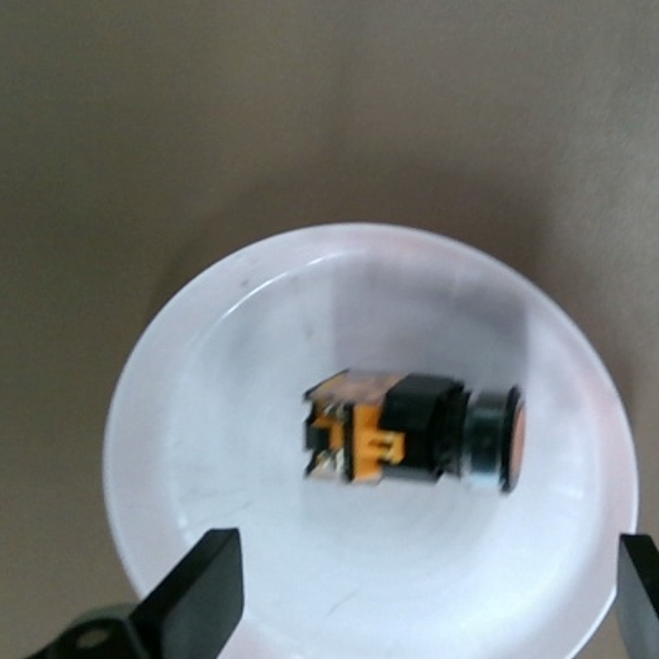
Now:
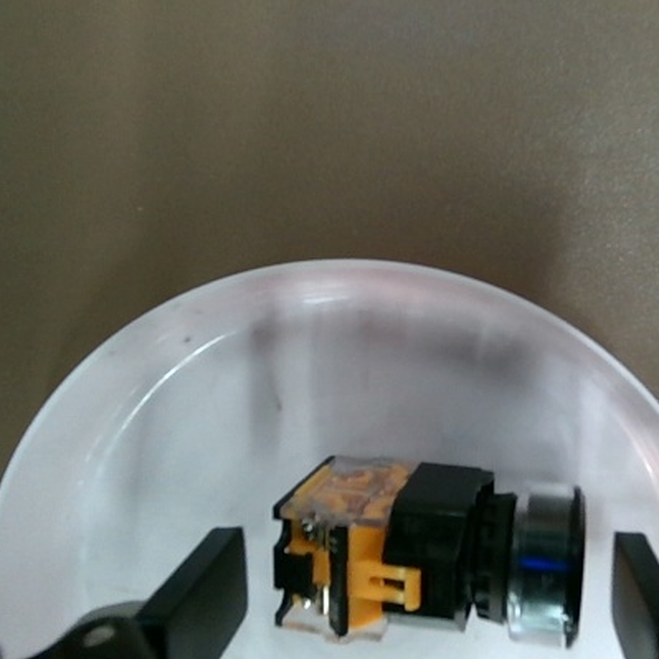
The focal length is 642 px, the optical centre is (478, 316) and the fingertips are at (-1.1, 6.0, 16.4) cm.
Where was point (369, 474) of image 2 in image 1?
[373, 379]
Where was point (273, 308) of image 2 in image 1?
[305, 260]
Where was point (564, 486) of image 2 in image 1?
[506, 385]
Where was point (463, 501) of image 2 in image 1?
[434, 392]
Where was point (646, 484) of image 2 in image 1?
[574, 392]
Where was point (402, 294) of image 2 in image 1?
[397, 251]
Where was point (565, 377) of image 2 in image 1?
[516, 313]
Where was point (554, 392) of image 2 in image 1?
[509, 325]
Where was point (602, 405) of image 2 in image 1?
[542, 333]
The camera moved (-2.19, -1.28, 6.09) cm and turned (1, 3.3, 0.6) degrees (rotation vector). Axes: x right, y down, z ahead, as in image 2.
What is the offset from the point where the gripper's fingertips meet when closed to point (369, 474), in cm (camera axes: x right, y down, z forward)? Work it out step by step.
Same point in image 1: (373, 379)
Lens distortion: small
With the camera's turn undone = (373, 379) rotated by (-1, -3.3, -0.6) degrees = (335, 392)
Parallax in y = 392 - 474 = -82 px
Pixels from centre = 392 - 316 = 76 px
Depth = (focal length × move down - pixels from centre × move ahead) / parallax = (642 × (-1.28) - 76 × 6.09) / (-82) = (-821.76 - 462.84) / (-82) = -1284.6 / (-82) = 15.7 cm
Right of the camera = (x - centre x) × depth / focal length = (369 - 478) × 15.7 / 642 = -2.7 cm
Down from the camera = (y - centre y) × depth / focal length = (474 - 316) × 15.7 / 642 = 3.9 cm
From the fingertips = (right, down, depth) - fingertips = (-2.7, 3.9, 15.7) - (-1.1, 6.0, 16.4) = (-1.6, -2.1, -0.7) cm
Between the fingers? no
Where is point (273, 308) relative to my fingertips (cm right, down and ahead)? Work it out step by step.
Same point in image 1: (305, 260)
Lens distortion: small
With the camera's turn undone = (305, 260) rotated by (-1, -3.3, -0.6) degrees = (264, 272)
Parallax in y = 272 - 308 = -36 px
Pixels from centre = 272 - 316 = -44 px
Depth = (focal length × move down - pixels from centre × move ahead) / parallax = (642 × (-1.28) - (-44) × 6.09) / (-36) = (-821.76 - (-267.96)) / (-36) = -553.8 / (-36) = 15.4 cm
Right of the camera = (x - centre x) × depth / focal length = (273 - 478) × 15.4 / 642 = -4.9 cm
Down from the camera = (y - centre y) × depth / focal length = (308 - 316) × 15.4 / 642 = -0.2 cm
From the fingertips = (right, down, depth) - fingertips = (-4.9, -0.2, 15.4) - (-1.1, 6.0, 16.4) = (-3.8, -6.2, -1.0) cm
Between the fingers? no
